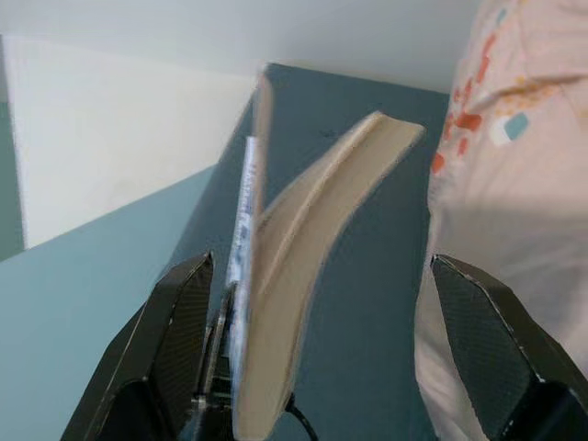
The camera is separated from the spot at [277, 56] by 94 cm.
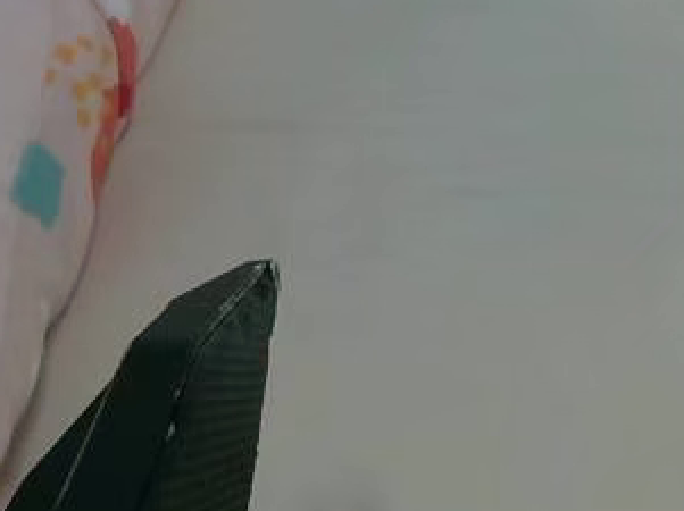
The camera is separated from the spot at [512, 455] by 38 cm.
